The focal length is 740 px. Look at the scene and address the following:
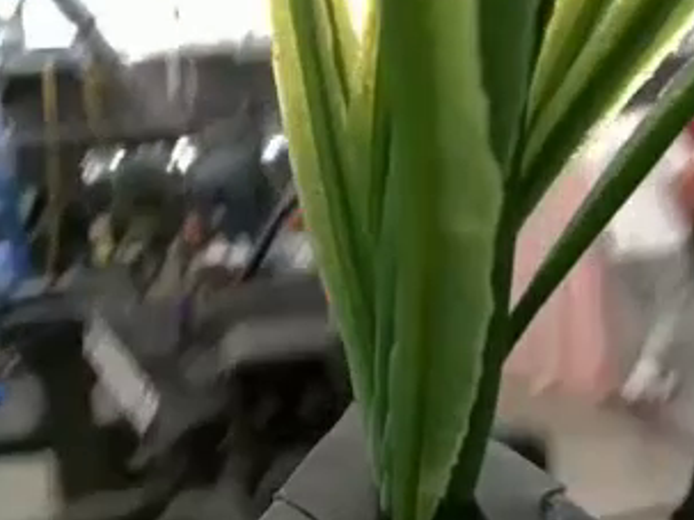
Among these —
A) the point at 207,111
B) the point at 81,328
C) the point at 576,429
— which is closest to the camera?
the point at 81,328

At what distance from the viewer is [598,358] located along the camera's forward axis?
384.7 cm

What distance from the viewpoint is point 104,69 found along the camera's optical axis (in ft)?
12.871

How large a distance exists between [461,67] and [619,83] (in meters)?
0.023

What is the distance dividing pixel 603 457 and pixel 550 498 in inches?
131.63

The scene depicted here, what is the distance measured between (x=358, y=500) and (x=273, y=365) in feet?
0.751

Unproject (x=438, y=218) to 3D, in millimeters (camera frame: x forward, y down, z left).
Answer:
(70, -4, -9)

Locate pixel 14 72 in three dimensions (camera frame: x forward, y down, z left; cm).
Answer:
(392.8, -98.0, 174.6)

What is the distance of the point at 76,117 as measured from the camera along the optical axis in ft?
12.987

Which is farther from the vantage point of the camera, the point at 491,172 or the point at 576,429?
the point at 576,429

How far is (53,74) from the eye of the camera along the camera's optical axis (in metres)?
3.920

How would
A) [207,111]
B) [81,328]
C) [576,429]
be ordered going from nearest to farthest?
[81,328]
[576,429]
[207,111]

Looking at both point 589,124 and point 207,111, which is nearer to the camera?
point 589,124

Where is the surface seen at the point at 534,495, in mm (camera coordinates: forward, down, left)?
(74, 24, -19)

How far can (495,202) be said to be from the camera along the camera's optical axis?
7.1 cm

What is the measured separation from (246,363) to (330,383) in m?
0.036

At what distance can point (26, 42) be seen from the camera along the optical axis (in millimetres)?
3895

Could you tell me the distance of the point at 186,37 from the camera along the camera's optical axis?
3.921 metres

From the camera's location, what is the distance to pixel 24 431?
116.2cm

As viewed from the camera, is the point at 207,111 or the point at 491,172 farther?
the point at 207,111

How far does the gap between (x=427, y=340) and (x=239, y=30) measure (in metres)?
4.082

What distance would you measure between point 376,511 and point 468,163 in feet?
0.114

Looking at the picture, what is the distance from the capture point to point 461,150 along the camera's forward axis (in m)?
0.069
